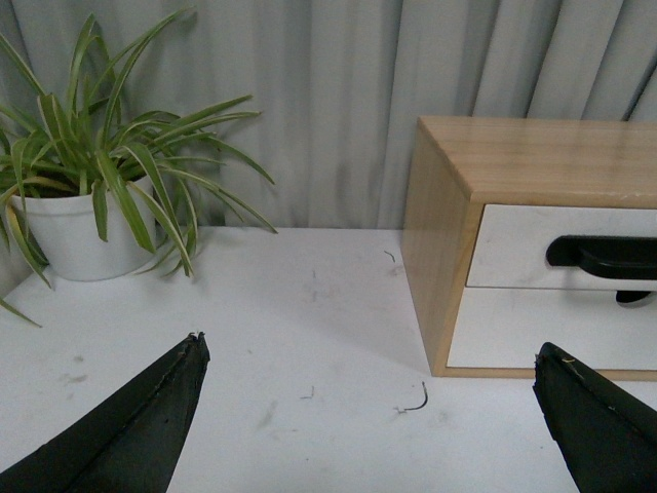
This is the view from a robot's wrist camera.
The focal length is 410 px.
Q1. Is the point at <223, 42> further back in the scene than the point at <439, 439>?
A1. Yes.

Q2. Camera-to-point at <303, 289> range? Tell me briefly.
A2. Depth: 55.4 cm.

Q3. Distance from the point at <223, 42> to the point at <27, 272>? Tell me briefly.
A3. ~41.2 cm

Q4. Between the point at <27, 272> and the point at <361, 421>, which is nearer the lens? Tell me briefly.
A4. It's the point at <361, 421>.

